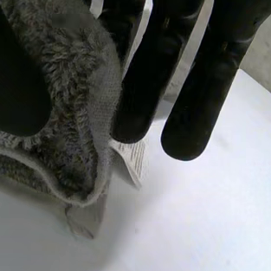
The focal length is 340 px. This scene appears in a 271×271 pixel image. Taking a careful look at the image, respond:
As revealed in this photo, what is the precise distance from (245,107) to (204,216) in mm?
270

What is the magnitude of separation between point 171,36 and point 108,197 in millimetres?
88

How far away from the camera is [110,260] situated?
15.3 cm

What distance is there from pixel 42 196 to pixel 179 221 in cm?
8.7

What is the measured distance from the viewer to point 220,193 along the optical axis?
25.1 cm

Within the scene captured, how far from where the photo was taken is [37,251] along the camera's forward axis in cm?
13.4

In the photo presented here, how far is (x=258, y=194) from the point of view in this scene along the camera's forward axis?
0.286m

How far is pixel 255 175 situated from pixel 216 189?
0.073 metres

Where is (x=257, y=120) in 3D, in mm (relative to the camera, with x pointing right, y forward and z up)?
(144, 440, 17)

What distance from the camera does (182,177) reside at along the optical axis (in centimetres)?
23.8

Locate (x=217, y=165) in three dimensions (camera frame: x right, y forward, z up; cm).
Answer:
(6.3, 28.2, -2.4)

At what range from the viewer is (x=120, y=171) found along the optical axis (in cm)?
19.9

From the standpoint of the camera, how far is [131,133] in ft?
0.439

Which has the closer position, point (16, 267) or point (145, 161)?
point (16, 267)

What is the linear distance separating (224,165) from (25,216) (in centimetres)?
18.9

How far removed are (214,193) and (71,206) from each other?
12.3 centimetres

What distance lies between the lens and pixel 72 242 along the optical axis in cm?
14.6

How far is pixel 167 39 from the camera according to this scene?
0.431ft

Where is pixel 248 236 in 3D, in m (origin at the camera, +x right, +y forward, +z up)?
(0.071, 0.231, -0.065)
